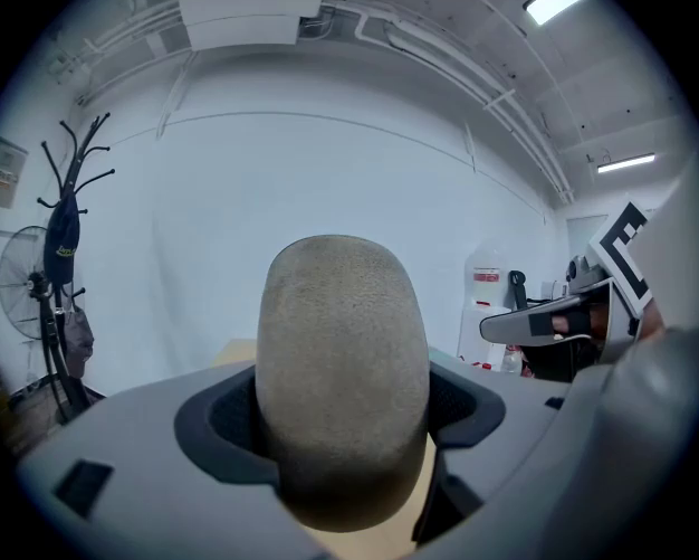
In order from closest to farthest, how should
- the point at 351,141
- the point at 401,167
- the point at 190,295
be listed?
1. the point at 190,295
2. the point at 351,141
3. the point at 401,167

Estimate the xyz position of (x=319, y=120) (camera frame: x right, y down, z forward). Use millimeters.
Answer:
(-197, -1075, 876)

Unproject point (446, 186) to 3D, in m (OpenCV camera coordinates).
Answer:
(0.789, -0.762, 1.170)

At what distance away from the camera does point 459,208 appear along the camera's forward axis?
121.9cm

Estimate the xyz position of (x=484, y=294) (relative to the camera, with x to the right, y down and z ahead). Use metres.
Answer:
(1.059, 0.119, 1.137)

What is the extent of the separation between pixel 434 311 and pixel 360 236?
0.794 m

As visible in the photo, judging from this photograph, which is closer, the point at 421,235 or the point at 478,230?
the point at 421,235

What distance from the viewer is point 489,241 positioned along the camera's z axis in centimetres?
109.8

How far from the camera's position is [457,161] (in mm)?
1203

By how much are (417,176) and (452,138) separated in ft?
2.541

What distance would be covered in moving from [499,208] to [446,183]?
873 mm

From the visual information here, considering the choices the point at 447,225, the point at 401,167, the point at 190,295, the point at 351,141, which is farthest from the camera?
the point at 447,225

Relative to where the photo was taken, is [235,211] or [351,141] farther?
[351,141]

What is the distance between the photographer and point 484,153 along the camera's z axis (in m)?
1.328

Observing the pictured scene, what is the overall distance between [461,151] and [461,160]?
12.3 centimetres

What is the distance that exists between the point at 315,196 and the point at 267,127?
1.938 ft

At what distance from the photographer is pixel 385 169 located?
3.348 feet

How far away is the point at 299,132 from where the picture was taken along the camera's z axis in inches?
33.56

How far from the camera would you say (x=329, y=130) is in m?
0.901

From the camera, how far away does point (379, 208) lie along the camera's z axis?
40.36 inches

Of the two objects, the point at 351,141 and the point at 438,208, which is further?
the point at 438,208

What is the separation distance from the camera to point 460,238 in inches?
48.66

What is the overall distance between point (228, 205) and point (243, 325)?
693 millimetres
